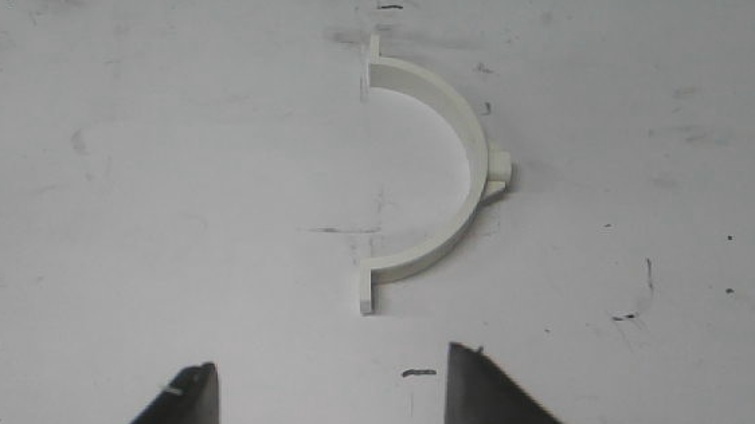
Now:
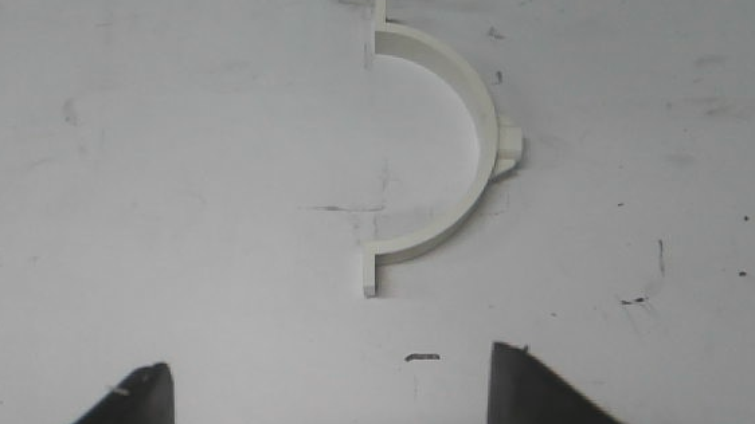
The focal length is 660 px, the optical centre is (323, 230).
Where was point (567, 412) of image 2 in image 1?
on the gripper
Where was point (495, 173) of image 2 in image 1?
[485, 195]
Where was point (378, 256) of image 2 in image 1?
[373, 274]
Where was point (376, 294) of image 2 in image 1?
[373, 311]
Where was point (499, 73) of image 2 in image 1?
[488, 104]
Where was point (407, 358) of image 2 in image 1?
[404, 374]
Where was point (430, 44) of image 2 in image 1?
[422, 76]
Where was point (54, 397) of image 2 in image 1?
[53, 415]
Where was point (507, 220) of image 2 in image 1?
[498, 241]
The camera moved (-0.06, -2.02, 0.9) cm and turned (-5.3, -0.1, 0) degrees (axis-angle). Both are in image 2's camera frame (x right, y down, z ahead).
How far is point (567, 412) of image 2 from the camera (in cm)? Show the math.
In image 1: it moves with the camera, so can't triangulate
Depth ~ 9.0 cm
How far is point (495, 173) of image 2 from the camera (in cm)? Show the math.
In image 1: (485, 195)
Lens distortion: small
With the camera's turn undone = (485, 195) rotated by (5.3, 0.1, 0) degrees = (488, 133)
Disparity in y = 133 - 173 = -40 px
Pixels from centre = 133 - 230 = -97 px
Depth = (focal length * move down - pixels from centre * move ahead) / disparity = (660 * (-2.02) - (-97) * 0.9) / (-40) = (-1333.2 - (-87.3)) / (-40) = -1245.9 / (-40) = 31.1 cm
